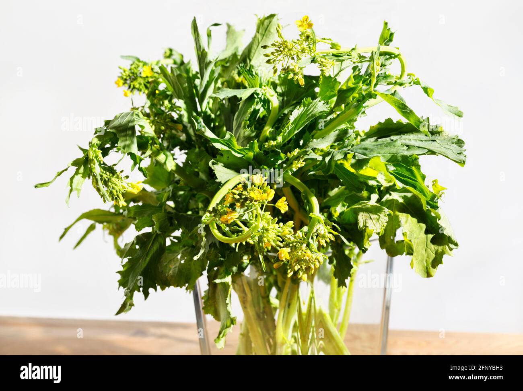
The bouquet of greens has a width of 0.335m.
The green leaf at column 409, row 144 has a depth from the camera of 0.593m.
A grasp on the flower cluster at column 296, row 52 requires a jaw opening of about 0.048m.
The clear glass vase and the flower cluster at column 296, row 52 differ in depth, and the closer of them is the flower cluster.
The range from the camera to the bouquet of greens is 0.587m.
